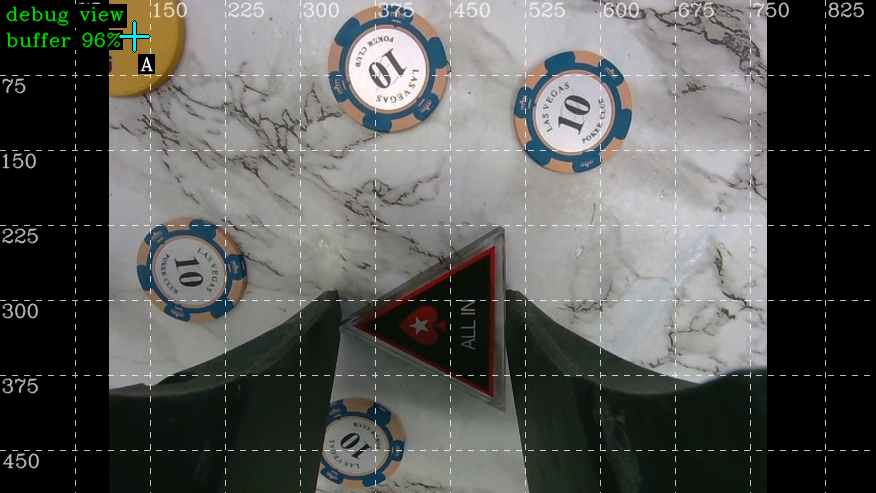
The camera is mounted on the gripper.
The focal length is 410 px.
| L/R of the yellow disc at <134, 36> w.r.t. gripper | Left. |
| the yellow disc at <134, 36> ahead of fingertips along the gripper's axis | 0.06 meters. |
